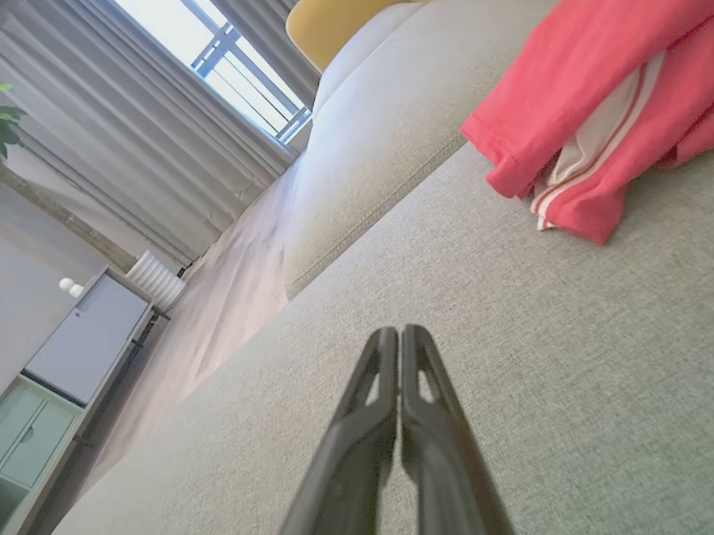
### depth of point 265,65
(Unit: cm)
about 368 cm

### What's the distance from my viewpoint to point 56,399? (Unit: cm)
about 227 cm

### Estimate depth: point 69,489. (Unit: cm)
about 222 cm

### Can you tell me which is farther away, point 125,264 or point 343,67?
point 125,264

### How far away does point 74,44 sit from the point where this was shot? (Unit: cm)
about 352 cm

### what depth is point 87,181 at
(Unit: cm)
about 392 cm

